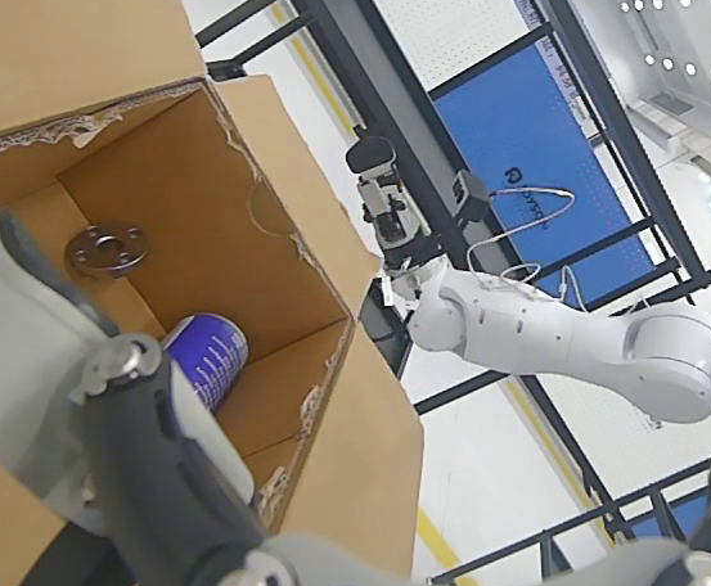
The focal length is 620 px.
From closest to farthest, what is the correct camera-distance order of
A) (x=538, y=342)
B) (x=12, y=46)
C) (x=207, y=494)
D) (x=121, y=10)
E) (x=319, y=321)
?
(x=207, y=494) → (x=12, y=46) → (x=121, y=10) → (x=319, y=321) → (x=538, y=342)

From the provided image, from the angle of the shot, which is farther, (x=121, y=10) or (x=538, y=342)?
(x=538, y=342)

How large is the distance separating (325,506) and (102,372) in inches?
12.38

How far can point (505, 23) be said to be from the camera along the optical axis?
2774 mm

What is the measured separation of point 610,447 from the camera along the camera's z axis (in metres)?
3.269

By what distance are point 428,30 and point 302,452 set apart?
9.444 feet

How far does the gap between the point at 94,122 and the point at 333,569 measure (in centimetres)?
34.5

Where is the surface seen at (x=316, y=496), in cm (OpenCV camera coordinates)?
(-2.0, 11.5, 38.3)

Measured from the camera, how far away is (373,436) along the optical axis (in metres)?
0.474

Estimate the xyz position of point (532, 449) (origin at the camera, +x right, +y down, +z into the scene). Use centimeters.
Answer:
(89.5, 79.6, 317.1)

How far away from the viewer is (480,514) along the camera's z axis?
8.278 ft

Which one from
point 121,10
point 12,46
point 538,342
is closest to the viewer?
point 12,46

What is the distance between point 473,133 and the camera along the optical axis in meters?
3.008

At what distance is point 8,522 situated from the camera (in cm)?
21.7

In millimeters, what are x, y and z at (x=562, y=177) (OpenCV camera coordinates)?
(1030, -564, 2954)

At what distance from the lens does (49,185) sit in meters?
0.524

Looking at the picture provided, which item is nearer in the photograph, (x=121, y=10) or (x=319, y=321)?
(x=121, y=10)

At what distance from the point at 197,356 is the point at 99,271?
0.109m

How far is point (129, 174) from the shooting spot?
1.697ft

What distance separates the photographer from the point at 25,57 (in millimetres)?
303

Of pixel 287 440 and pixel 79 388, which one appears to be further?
pixel 287 440

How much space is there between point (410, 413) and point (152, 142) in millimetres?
306

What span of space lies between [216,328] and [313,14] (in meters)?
0.555
